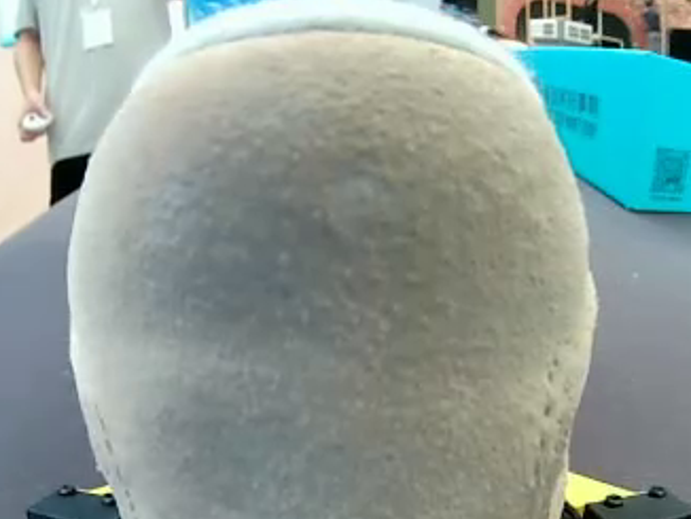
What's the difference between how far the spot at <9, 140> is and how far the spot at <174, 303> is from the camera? 218.0 cm
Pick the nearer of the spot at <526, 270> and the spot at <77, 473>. the spot at <526, 270>
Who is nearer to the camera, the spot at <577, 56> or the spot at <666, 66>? the spot at <666, 66>
